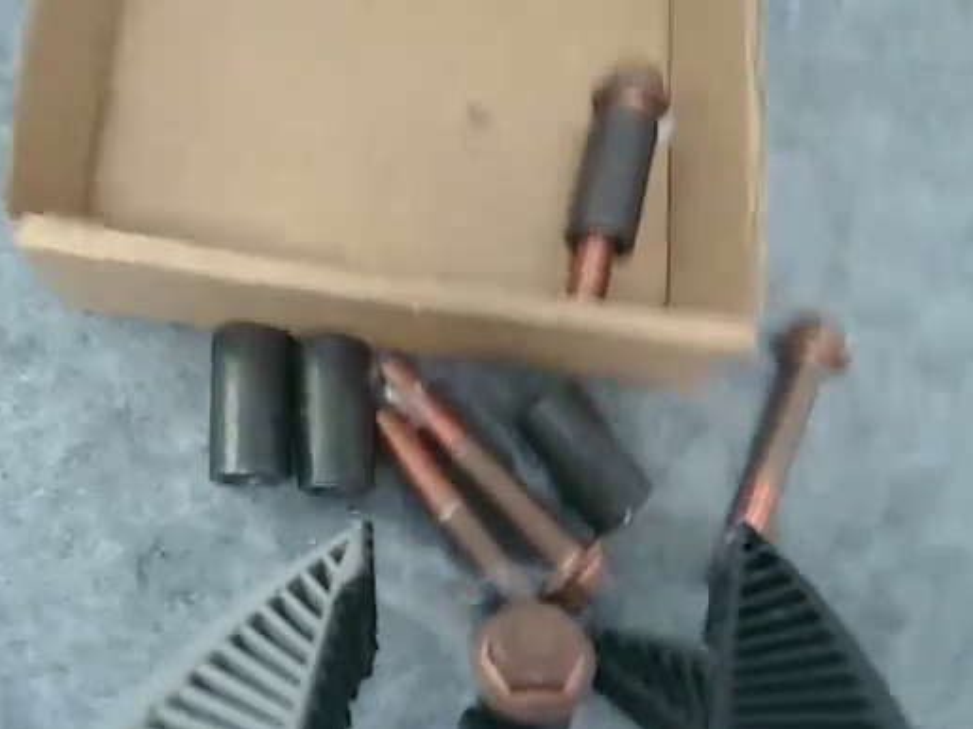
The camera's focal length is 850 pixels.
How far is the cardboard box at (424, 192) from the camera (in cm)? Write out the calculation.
Real span ≈ 16.1 cm
Opposite edges: (6, 192), (762, 192)
Apparent span = 762 - 6 = 756 px
Distance from the camera = focal length × real span / apparent span = 850 × 16.1 / 756 = 18.1 cm
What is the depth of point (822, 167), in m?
0.250
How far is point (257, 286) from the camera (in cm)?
17.1
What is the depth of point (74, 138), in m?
0.191
